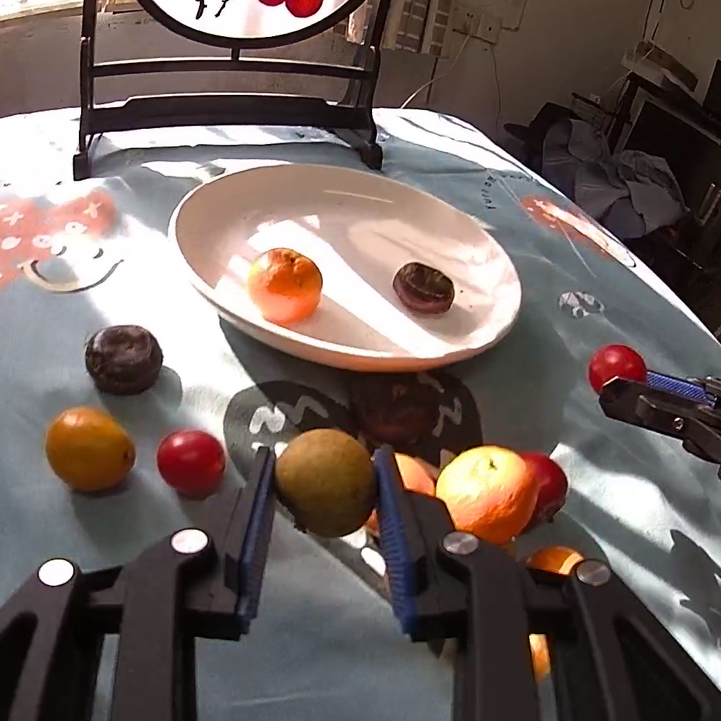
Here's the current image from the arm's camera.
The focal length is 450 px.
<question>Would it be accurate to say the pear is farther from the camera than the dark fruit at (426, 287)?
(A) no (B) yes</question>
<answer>A</answer>
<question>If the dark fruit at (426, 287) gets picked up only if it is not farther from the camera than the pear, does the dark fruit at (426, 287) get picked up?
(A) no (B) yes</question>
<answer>A</answer>
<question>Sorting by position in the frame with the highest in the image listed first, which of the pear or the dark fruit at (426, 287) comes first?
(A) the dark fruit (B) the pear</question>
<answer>A</answer>
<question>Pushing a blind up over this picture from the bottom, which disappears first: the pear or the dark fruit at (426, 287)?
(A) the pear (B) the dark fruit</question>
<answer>A</answer>
